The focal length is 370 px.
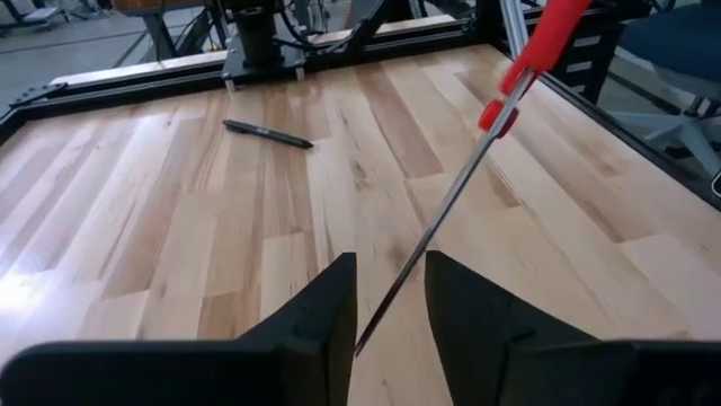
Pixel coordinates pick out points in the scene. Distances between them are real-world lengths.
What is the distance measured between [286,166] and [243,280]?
150mm

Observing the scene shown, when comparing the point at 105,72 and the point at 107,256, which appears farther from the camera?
the point at 105,72

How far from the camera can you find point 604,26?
599 mm

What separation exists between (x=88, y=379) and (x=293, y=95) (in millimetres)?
528

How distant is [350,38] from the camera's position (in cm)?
56.2

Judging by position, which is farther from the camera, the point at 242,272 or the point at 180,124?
the point at 180,124

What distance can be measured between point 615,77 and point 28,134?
2651 mm

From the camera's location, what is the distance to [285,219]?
0.33 meters

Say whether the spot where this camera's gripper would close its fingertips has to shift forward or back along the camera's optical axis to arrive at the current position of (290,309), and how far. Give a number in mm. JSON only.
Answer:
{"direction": "back", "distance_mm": 40}

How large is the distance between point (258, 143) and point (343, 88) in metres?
0.16

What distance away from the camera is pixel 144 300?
280 millimetres

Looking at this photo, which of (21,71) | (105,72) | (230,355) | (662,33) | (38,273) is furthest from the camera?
(21,71)

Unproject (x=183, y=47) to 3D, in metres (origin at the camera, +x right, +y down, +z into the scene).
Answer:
(-0.804, -0.707, 1.619)

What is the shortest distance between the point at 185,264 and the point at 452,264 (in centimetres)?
27.3

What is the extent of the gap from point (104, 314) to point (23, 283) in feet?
0.32

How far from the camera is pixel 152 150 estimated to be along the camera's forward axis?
45.0cm

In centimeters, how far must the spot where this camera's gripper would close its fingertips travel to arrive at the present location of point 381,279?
16.8

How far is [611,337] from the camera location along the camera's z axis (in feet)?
0.73

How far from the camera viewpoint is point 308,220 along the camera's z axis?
1.080 feet

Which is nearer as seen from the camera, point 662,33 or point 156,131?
point 156,131

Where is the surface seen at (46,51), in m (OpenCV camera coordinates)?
(-3.202, -1.566, 3.660)

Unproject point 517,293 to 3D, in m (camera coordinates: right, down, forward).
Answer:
(0.108, 0.061, 0.253)

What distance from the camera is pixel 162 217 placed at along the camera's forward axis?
352mm

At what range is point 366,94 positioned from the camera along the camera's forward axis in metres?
0.51

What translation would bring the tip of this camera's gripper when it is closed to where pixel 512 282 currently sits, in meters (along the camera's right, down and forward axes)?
(0.096, 0.035, 0.150)

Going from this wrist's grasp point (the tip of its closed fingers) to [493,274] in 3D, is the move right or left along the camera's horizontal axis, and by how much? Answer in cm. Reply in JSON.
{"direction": "right", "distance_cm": 8.6}

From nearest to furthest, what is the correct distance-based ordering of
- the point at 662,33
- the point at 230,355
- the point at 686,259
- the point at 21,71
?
1. the point at 230,355
2. the point at 686,259
3. the point at 662,33
4. the point at 21,71
